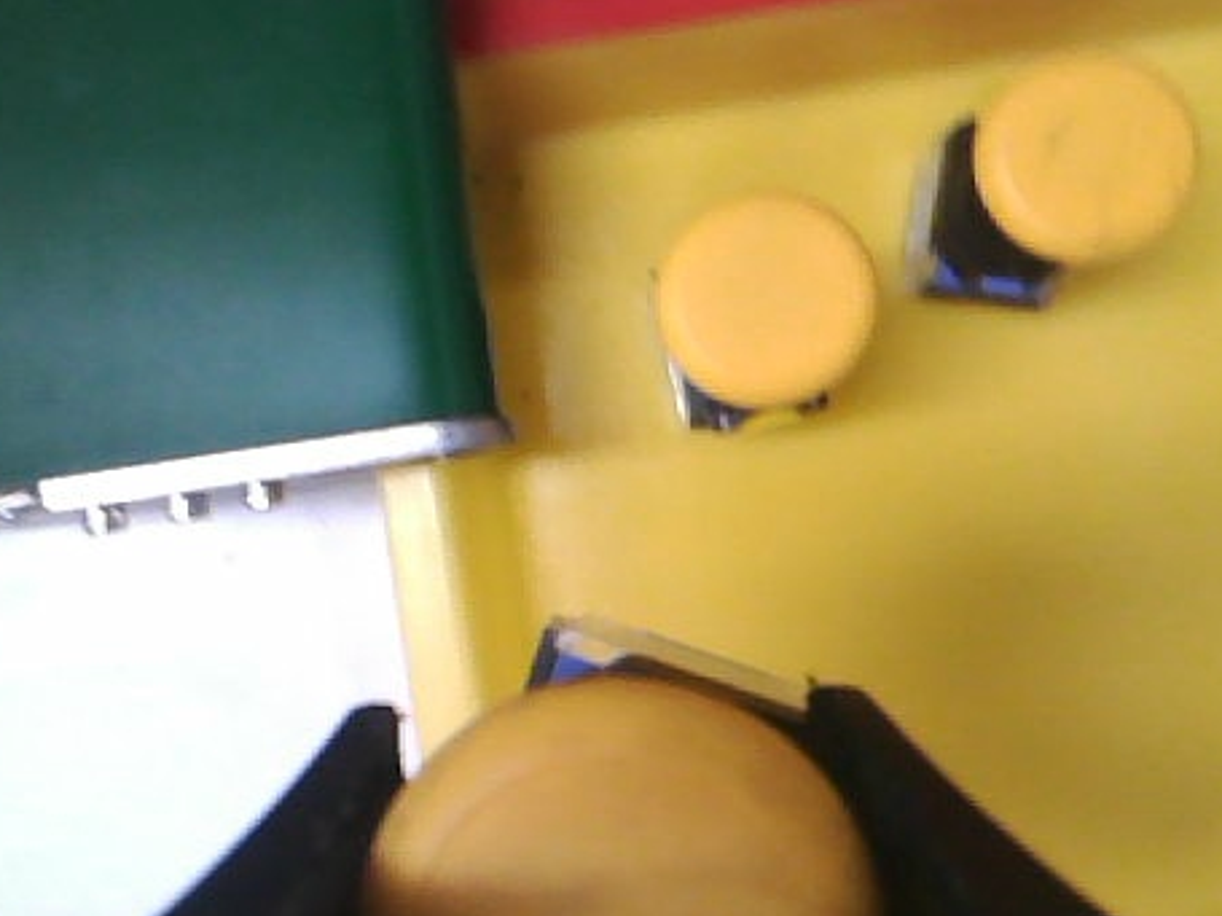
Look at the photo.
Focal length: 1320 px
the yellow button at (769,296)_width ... 3.7 cm.
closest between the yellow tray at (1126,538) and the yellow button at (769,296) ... The yellow button.
